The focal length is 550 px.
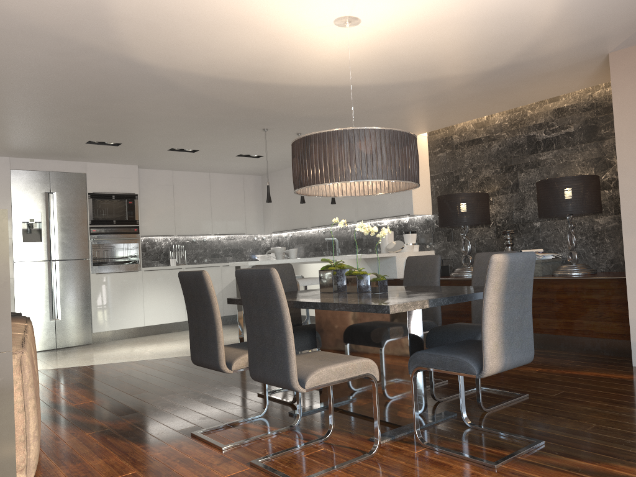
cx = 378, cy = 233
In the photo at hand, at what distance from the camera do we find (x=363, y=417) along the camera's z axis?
11.0 feet

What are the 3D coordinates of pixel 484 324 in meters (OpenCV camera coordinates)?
(0.49, 0.42, 2.50)

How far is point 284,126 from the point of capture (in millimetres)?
6179

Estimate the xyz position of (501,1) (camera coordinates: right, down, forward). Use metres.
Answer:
(0.76, -1.42, 3.36)

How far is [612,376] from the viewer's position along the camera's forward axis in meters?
4.00

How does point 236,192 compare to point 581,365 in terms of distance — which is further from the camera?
point 236,192

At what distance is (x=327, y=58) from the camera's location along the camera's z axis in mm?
4152

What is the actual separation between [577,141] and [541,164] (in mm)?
459

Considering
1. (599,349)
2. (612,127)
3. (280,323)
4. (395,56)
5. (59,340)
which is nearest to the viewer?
(280,323)

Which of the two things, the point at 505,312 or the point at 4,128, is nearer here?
the point at 505,312

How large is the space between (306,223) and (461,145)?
3.03m

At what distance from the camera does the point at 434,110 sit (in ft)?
19.2

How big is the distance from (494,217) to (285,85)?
9.69 ft

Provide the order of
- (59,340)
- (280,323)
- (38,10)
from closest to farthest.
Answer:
(280,323)
(38,10)
(59,340)

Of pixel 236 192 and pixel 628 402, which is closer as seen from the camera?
pixel 628 402

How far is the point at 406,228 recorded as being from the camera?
7459mm

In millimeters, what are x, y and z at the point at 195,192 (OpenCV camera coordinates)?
(-2942, -650, 8828)

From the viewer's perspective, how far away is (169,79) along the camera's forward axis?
174 inches

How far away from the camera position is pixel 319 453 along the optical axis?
279 centimetres

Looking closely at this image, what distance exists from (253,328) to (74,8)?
214 centimetres

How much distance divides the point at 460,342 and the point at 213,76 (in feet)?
9.61

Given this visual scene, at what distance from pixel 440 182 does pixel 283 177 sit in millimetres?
3191

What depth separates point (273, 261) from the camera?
18.1 feet
